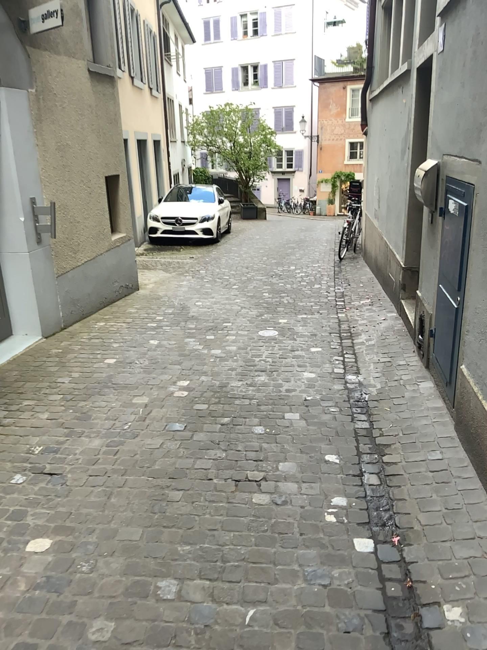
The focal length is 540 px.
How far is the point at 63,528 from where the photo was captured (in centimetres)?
232

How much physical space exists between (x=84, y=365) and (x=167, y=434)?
1.42 metres

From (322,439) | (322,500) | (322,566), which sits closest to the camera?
(322,566)

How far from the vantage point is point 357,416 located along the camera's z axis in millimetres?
3367

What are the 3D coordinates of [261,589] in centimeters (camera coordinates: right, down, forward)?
(7, 100, 198)

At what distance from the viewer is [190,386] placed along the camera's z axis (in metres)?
3.88

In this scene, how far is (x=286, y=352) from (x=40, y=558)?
2758mm

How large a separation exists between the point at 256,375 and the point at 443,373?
1.36m

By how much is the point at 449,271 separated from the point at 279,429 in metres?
1.38

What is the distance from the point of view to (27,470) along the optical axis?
279cm

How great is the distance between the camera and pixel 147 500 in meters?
2.52

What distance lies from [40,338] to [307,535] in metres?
3.50

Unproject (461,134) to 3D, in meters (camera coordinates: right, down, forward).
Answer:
(1.21, -1.01, 2.97)

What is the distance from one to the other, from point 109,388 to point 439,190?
2.59 metres

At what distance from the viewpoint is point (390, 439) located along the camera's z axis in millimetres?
3012

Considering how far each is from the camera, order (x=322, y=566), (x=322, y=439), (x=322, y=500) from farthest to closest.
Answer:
(x=322, y=439), (x=322, y=500), (x=322, y=566)

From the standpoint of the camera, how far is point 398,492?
2521 millimetres

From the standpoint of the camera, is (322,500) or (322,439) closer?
(322,500)

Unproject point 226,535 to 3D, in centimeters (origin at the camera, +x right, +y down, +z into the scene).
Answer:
(-7, 92, 227)

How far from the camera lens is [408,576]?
2.01 metres

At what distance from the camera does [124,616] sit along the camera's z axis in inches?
73.0

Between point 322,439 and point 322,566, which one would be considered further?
point 322,439

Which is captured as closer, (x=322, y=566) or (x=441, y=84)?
(x=322, y=566)
